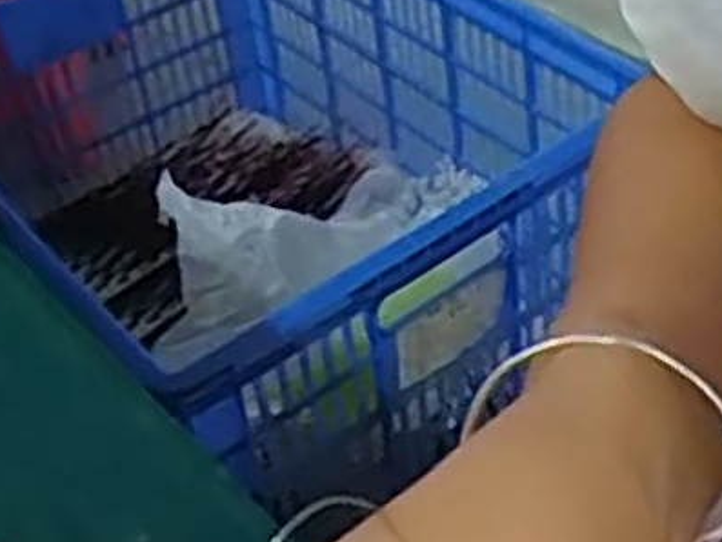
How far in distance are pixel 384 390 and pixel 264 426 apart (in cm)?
10.4

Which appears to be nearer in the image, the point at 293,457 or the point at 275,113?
the point at 293,457

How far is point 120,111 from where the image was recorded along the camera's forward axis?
151.4 cm

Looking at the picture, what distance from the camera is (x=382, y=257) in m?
0.888

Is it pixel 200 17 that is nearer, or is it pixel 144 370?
pixel 144 370

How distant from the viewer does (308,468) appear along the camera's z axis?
3.321ft

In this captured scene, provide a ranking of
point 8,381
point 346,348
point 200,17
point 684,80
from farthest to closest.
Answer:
point 200,17
point 346,348
point 8,381
point 684,80

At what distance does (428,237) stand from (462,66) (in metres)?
0.354

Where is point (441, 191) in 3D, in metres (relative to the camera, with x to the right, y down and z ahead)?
(0.080, -0.079, 1.307)

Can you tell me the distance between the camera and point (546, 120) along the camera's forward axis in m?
1.133

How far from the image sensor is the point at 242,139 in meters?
1.533

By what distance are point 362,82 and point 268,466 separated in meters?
0.546

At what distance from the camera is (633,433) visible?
22.9 centimetres

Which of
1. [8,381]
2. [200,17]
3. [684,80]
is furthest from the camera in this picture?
[200,17]

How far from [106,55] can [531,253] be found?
2.221 ft

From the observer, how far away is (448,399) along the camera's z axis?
1.066 m

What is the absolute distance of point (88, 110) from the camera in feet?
4.947

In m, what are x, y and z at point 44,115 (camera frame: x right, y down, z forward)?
(-0.349, -0.172, 1.488)

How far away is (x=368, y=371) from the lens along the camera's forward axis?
0.974 meters

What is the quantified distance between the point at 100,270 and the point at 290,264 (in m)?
0.318

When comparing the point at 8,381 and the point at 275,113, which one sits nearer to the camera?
the point at 8,381

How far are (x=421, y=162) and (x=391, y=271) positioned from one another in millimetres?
475

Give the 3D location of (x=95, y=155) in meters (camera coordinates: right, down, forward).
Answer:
(-0.303, -0.133, 1.538)
